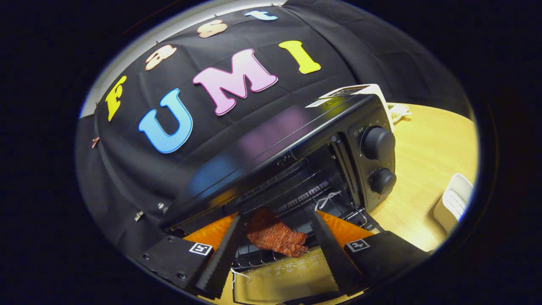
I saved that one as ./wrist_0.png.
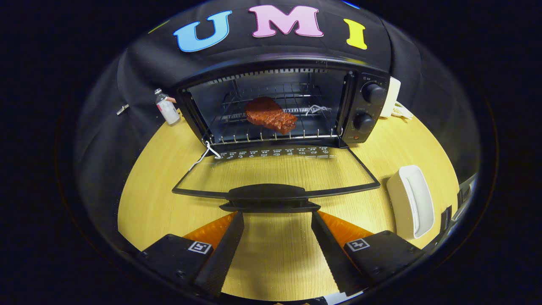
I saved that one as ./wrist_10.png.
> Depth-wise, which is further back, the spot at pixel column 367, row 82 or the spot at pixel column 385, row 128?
the spot at pixel column 385, row 128
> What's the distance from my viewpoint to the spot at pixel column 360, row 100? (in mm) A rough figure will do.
159 mm
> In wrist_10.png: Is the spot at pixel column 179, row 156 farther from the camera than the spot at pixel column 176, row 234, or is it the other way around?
the spot at pixel column 179, row 156
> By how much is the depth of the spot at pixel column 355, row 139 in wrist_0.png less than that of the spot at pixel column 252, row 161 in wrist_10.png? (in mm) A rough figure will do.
166 mm
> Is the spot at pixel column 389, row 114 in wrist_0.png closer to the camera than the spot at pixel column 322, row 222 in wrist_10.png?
no
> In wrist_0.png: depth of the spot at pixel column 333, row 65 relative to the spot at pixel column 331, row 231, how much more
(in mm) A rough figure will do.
526 mm
